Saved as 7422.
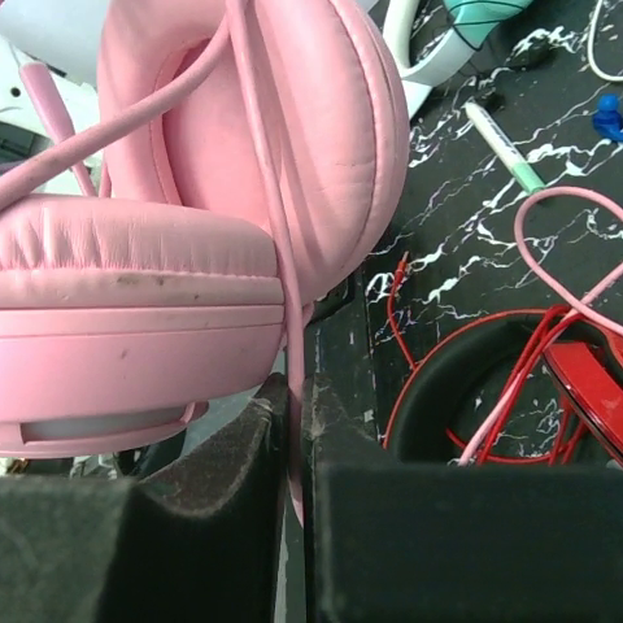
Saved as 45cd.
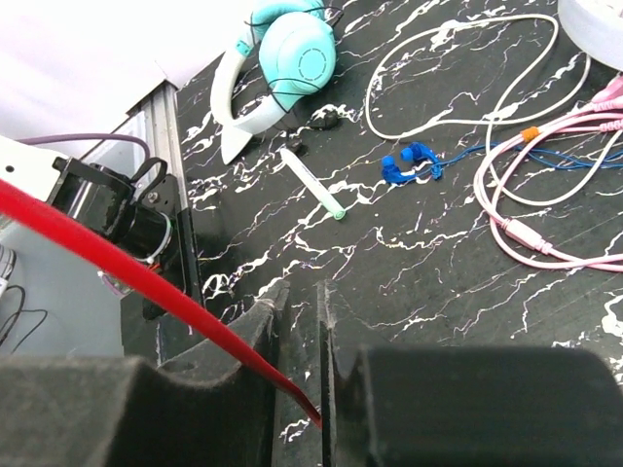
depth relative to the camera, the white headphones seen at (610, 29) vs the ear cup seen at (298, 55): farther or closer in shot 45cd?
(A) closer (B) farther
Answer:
(A)
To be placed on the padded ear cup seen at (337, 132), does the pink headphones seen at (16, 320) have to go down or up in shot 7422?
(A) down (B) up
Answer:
(B)
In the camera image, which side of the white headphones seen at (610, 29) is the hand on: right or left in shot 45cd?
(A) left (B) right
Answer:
(A)
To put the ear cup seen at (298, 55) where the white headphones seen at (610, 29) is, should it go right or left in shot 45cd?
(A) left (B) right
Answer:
(B)
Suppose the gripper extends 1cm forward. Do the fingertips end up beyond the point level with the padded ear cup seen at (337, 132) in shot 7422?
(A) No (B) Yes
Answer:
(A)
